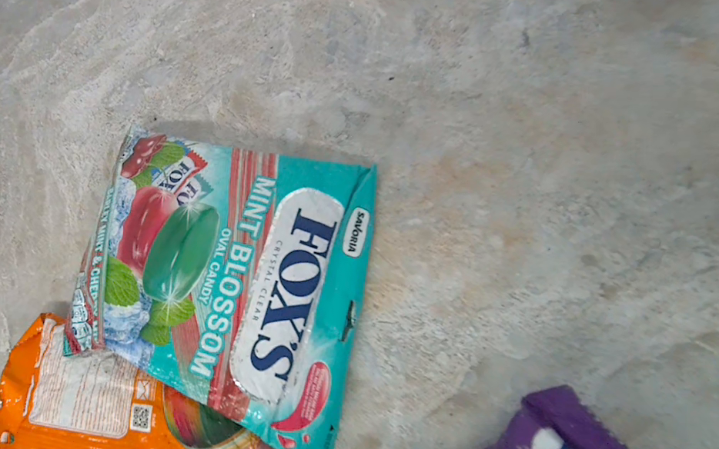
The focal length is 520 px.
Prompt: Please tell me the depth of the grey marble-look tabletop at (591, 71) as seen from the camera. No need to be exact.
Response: about 29 cm

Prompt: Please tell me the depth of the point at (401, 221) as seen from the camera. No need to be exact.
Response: about 28 cm

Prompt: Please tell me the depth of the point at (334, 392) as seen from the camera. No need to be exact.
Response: about 24 cm

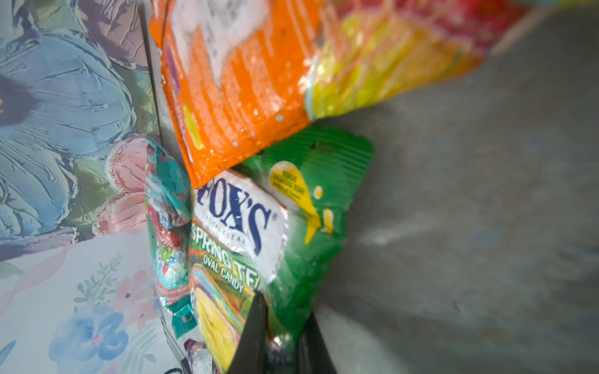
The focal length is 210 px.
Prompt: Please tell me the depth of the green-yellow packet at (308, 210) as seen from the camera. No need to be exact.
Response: about 7 cm

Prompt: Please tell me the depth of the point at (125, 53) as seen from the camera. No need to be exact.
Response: about 18 cm

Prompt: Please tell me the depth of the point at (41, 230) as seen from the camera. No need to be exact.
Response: about 17 cm

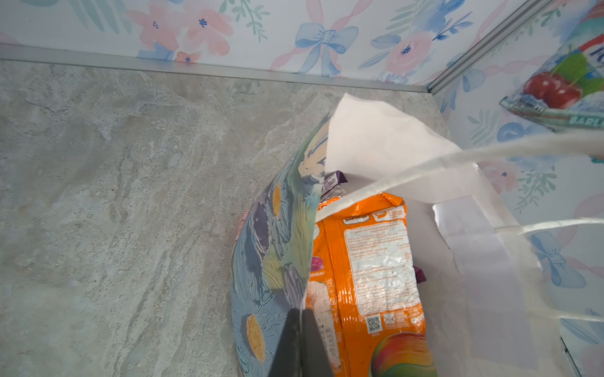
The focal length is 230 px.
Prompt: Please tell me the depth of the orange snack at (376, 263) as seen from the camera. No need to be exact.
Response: about 17 cm

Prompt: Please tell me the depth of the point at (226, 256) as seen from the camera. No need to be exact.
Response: about 32 cm

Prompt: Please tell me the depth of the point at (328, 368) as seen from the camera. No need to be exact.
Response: about 6 cm

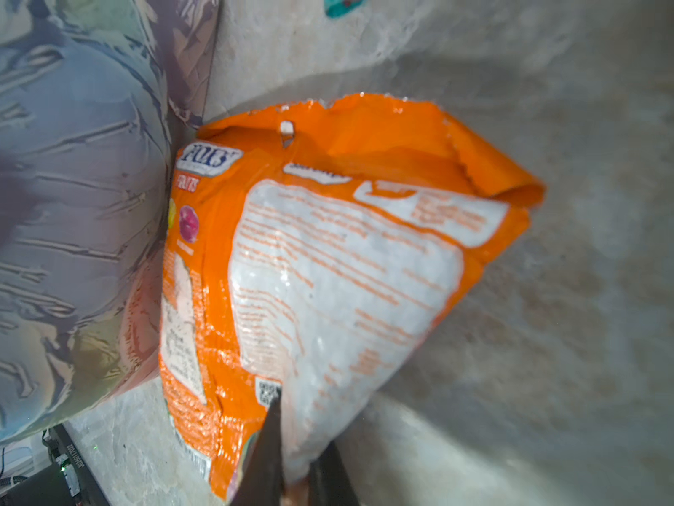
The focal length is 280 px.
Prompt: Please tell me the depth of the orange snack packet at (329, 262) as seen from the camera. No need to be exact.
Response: about 6 cm

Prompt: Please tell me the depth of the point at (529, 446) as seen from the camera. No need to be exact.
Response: about 9 cm

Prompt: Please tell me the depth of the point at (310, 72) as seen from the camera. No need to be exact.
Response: about 10 cm

